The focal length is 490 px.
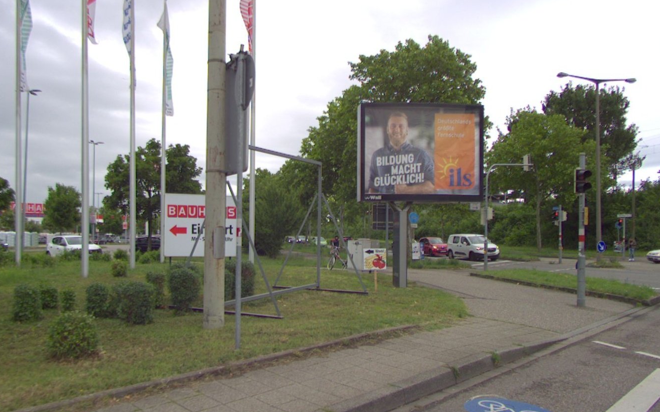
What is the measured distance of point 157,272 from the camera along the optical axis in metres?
9.14

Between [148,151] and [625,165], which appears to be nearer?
[148,151]

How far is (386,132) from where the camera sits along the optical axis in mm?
15030

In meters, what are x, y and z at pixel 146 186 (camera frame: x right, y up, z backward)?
(-10.81, 1.16, -28.12)

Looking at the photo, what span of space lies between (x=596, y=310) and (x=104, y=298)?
1009 cm

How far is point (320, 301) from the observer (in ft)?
33.3

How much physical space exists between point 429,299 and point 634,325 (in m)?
3.62

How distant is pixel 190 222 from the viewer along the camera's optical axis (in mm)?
15952

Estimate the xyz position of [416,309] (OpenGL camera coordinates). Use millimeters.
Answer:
(1516, -1784, -8985)

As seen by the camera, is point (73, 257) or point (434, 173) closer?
point (434, 173)

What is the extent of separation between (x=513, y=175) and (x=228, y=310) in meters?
43.7

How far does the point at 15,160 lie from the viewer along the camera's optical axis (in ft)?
56.1

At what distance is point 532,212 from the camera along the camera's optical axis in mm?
72130

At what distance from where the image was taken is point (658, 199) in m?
53.7

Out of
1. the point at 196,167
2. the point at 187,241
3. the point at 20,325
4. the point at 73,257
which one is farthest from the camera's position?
the point at 196,167

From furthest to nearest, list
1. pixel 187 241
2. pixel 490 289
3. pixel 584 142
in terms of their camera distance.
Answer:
pixel 584 142 > pixel 187 241 > pixel 490 289

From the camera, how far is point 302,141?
46.6 m

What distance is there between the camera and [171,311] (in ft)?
27.3

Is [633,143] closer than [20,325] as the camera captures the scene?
No

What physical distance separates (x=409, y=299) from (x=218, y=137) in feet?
19.2

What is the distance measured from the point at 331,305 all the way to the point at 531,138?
41.3 m

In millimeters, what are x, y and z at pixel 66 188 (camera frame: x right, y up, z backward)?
(-30640, 2039, -54499)

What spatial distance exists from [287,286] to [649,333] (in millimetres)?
7174
